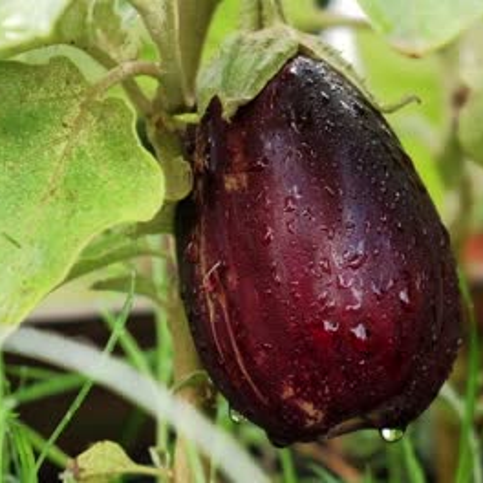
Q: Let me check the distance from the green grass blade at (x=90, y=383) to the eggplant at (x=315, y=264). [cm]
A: 12.5 cm
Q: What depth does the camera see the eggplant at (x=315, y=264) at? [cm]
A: 74.4 cm
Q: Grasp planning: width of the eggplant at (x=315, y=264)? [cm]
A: 9.4 cm
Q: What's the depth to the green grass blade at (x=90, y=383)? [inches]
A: 32.3 in
